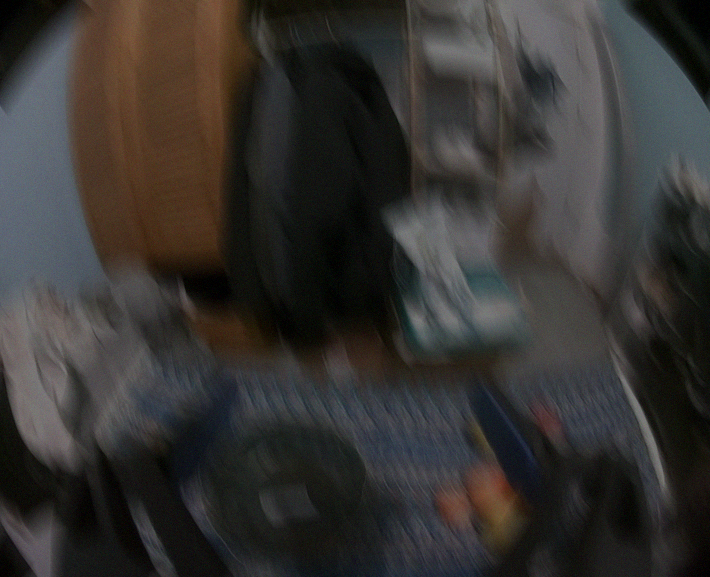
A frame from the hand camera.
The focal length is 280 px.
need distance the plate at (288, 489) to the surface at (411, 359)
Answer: 42.9 cm.
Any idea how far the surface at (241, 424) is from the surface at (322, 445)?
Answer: 16.4 cm.
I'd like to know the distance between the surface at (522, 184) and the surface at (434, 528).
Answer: 180.2 cm.
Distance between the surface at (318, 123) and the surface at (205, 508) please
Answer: 74.4 cm.
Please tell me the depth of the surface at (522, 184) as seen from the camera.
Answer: 143.1 cm.
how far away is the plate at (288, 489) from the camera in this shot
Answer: 32.7 cm.
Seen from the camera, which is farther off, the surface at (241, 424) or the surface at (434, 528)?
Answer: The surface at (241, 424).
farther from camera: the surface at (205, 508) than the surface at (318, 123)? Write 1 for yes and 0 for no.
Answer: 0
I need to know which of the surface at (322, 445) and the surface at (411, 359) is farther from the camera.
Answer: The surface at (411, 359).
